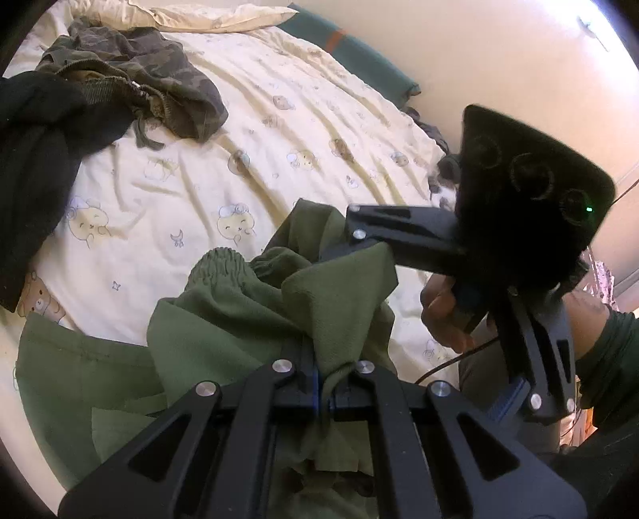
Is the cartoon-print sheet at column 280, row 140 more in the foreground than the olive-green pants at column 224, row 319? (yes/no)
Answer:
No.
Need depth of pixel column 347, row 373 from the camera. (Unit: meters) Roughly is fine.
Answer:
0.08 m.
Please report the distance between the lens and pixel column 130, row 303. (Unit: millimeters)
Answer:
170 mm.
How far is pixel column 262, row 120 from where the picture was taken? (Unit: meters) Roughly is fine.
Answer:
0.39 m.
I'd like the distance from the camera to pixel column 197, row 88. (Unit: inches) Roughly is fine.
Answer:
11 in.
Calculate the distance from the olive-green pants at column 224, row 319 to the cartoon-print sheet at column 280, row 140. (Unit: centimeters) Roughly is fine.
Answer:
37 cm.
